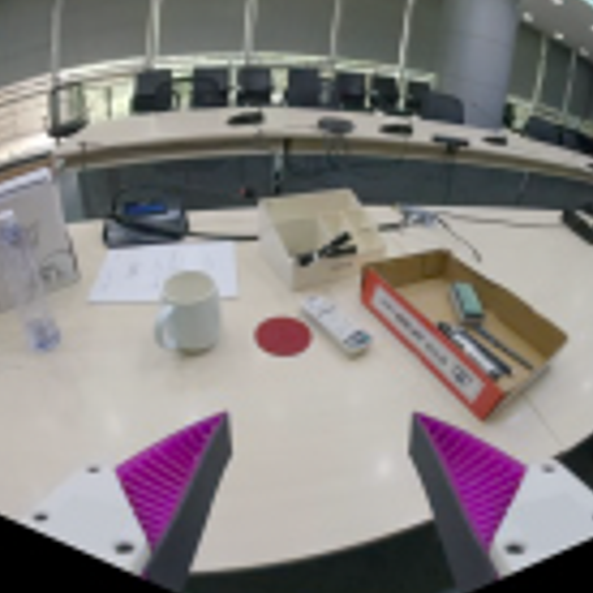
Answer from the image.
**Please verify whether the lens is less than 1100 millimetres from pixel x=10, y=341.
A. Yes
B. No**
A.

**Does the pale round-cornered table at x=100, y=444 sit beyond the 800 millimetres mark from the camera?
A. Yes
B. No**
B.

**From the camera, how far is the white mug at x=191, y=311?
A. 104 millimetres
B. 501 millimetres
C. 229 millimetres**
B.

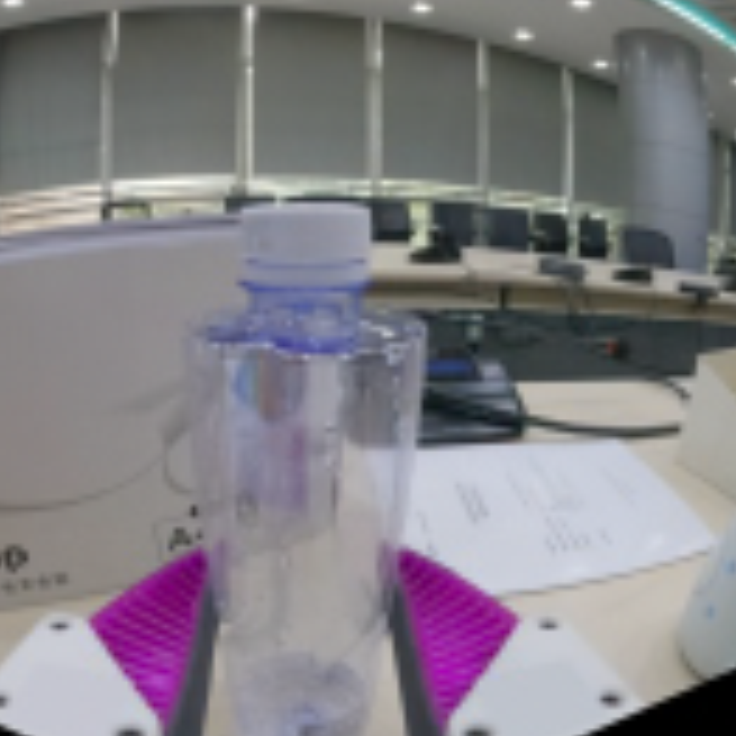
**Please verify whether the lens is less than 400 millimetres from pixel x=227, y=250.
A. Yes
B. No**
A.

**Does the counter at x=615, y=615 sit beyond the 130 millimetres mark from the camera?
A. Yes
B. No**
A.

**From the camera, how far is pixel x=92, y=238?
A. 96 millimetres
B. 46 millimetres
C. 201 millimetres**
C.

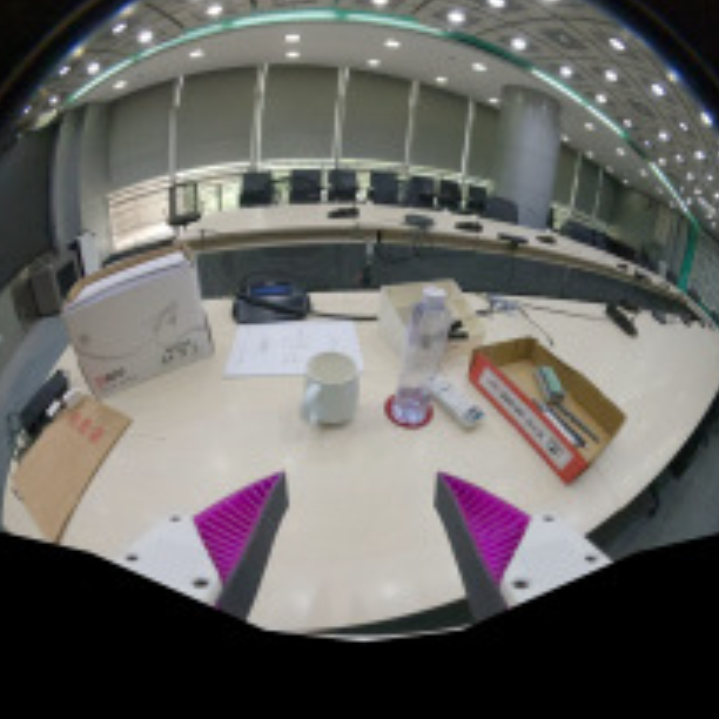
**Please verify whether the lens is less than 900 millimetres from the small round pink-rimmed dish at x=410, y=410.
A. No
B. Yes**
B.

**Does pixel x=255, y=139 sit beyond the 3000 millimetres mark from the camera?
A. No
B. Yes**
B.

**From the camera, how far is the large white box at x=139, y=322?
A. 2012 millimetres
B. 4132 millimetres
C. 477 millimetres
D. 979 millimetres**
C.

